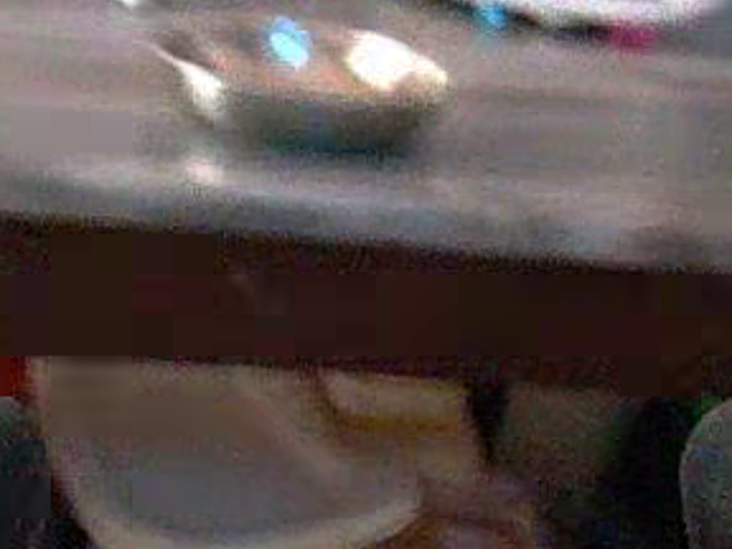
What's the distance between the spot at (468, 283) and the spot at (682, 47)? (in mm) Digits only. 472
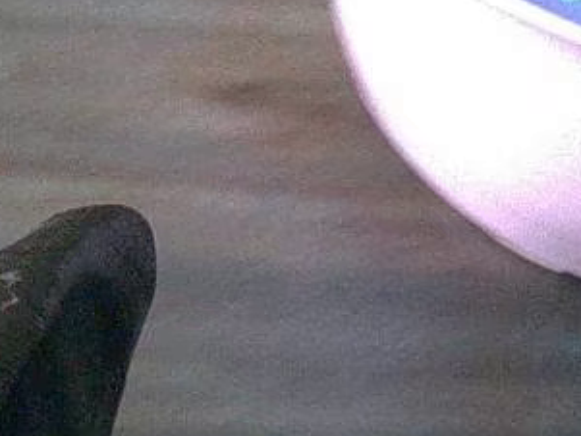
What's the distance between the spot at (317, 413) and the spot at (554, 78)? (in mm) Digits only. 60
